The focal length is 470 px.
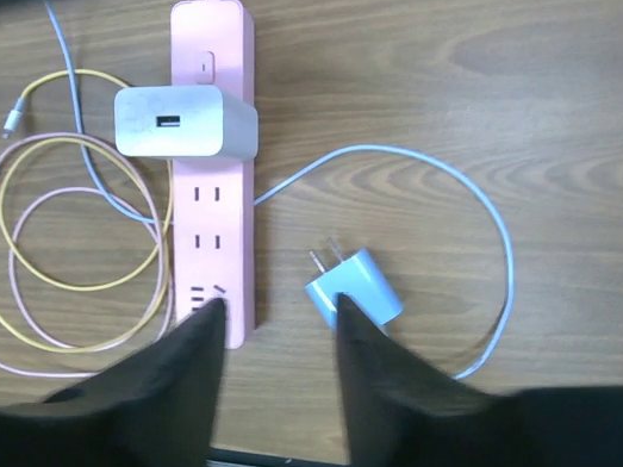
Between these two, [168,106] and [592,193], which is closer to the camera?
[168,106]

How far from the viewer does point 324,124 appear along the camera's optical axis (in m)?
0.286

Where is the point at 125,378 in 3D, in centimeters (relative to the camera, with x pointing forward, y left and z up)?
(8.2, 3.3, -2.6)

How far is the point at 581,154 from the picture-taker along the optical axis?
26.2 cm

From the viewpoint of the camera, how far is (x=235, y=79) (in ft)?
0.864

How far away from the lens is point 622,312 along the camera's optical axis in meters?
0.265

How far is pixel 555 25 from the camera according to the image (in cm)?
25.9

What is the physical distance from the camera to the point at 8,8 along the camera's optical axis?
0.319m

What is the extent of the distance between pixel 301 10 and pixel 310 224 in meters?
0.128

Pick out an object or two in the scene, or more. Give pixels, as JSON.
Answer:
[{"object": "looped light-blue cable", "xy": [498, 217]}, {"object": "blue adapter", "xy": [356, 293]}]

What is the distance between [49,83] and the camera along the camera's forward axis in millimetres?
318

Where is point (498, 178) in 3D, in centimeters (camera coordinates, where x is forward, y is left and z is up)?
(27.1, -10.6, 3.1)

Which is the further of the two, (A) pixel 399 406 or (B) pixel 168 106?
(B) pixel 168 106

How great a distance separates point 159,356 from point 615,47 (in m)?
0.279

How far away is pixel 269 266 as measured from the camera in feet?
0.987

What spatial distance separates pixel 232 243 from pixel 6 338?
0.214m

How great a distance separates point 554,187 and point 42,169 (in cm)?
33.2

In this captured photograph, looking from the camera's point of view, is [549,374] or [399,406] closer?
[399,406]
